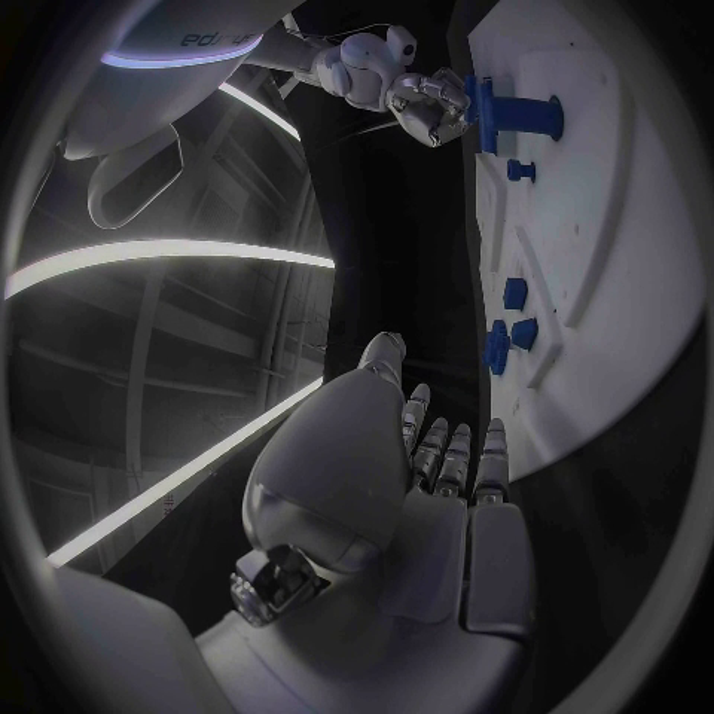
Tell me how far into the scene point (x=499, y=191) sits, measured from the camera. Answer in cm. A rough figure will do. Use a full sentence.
The z-distance from the camera to point (x=499, y=191) is 16 centimeters.

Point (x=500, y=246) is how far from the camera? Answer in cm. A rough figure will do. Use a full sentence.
The camera is separated from point (x=500, y=246) by 20 centimeters.

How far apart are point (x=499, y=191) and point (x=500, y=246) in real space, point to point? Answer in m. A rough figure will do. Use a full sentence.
The distance from point (x=499, y=191) to point (x=500, y=246) is 0.06 meters.

